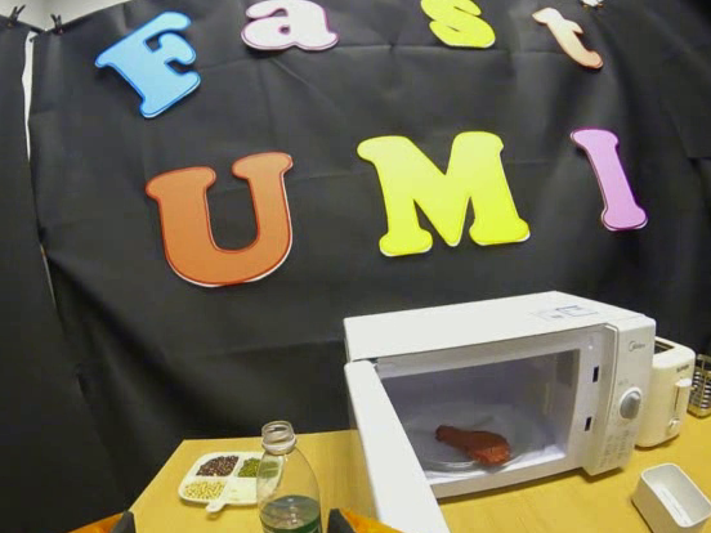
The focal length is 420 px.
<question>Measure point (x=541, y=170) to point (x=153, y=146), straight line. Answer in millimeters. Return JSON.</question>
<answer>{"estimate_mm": 848}</answer>
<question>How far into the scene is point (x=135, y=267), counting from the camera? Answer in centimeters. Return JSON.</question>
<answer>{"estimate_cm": 71.2}</answer>
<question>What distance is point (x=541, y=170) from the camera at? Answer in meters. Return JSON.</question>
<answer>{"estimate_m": 0.874}</answer>
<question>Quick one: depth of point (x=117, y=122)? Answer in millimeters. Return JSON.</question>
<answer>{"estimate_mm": 736}</answer>
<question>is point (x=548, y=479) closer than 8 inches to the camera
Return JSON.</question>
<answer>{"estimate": false}</answer>
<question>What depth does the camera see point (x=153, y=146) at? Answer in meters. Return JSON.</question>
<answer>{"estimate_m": 0.754}</answer>
